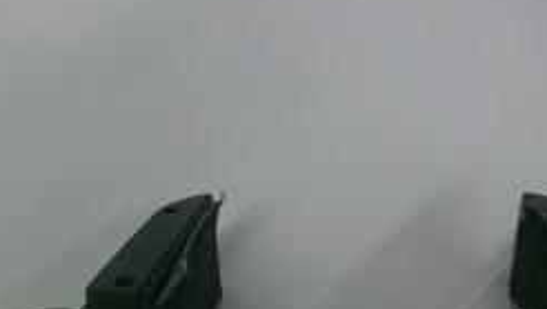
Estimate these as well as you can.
The camera depth at the spot at pixel column 165, row 132 is 11.2 centimetres.
From the lens, the spot at pixel column 470, row 267 is about 10.6 centimetres away.
Looking through the camera, the spot at pixel column 167, row 176 is about 10.5 centimetres away.
Looking through the camera, the spot at pixel column 525, row 176 is about 11.6 centimetres away.
The spot at pixel column 452, row 147 lies at roughly 12.1 centimetres from the camera.
Relative to the camera, the spot at pixel column 290, row 90 sits at a depth of 13.3 centimetres.
